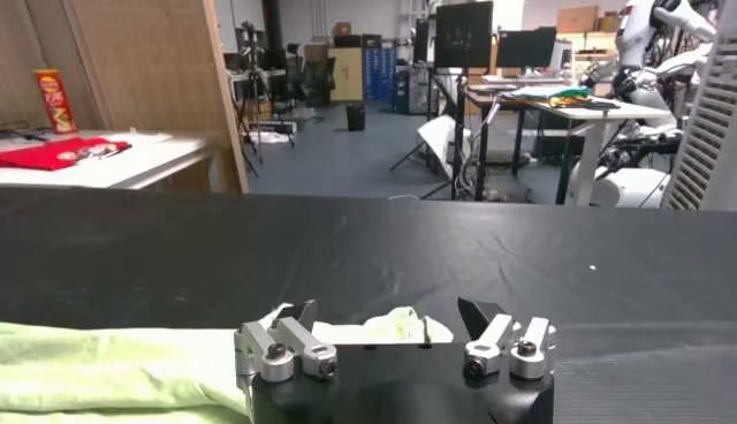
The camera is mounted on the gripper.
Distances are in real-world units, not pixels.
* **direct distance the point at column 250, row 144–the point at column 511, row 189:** 9.2 feet
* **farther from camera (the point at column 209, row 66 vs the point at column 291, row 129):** the point at column 291, row 129
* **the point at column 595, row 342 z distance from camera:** 1.1 feet
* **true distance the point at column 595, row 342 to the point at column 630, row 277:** 0.4 feet
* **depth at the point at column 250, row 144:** 13.7 feet
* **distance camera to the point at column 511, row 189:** 9.7 feet
